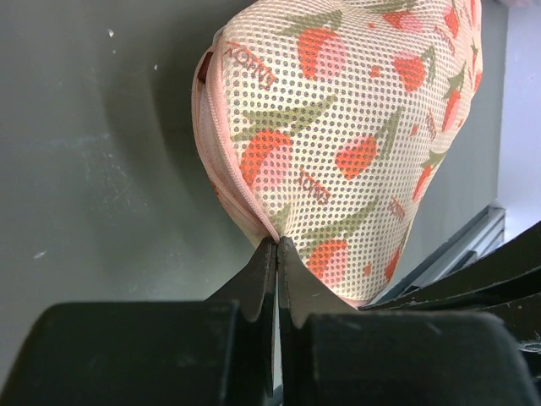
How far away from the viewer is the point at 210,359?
31 mm

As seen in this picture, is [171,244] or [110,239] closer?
[110,239]

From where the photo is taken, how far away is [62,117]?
0.413 feet

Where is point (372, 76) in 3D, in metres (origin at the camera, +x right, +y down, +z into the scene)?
(0.043, -0.057, 0.146)

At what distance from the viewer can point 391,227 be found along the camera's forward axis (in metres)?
0.177

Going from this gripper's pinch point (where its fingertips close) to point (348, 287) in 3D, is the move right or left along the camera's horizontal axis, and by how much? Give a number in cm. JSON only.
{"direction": "right", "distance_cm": 3.7}

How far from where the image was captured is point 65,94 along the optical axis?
0.412 feet

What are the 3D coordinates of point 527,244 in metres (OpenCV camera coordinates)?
(0.114, 0.018, 0.147)

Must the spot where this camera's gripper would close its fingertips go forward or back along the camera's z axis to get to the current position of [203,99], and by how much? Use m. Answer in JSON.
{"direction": "back", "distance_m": 0.025}

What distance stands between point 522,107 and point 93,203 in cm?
70.9

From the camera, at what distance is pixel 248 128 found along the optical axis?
4.98 inches

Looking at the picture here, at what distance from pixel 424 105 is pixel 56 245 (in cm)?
18.1

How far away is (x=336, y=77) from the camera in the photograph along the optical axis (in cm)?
13.8

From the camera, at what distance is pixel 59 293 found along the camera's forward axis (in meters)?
0.132

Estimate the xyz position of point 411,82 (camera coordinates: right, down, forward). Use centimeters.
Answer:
(6.6, -5.8, 15.7)

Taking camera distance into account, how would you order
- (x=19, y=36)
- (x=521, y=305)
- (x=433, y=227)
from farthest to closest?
(x=433, y=227) → (x=521, y=305) → (x=19, y=36)

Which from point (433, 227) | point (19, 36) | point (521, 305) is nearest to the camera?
point (19, 36)

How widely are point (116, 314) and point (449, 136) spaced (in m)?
0.208

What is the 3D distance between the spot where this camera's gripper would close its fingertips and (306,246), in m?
0.014

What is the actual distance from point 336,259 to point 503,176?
63.2 cm

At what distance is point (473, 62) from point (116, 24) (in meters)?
0.200

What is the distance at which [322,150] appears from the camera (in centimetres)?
14.3

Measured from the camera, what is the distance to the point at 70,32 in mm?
124

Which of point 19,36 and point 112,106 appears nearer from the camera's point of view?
point 19,36

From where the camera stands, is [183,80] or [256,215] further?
[183,80]

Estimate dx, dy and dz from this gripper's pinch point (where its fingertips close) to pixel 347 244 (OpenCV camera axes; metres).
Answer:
(0.034, 0.001, 0.013)

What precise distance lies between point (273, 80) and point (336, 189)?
0.057 metres
